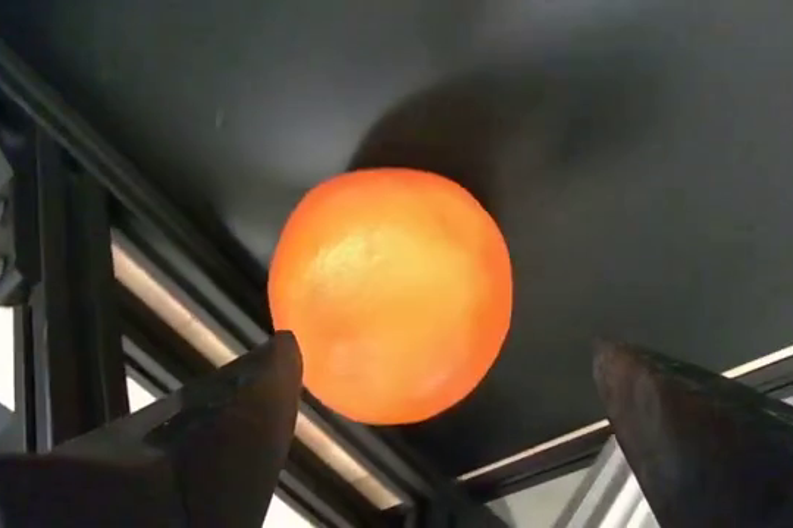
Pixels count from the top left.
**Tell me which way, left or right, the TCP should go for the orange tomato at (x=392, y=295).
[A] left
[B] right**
A

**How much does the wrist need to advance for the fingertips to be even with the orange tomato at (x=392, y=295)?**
1.1 centimeters

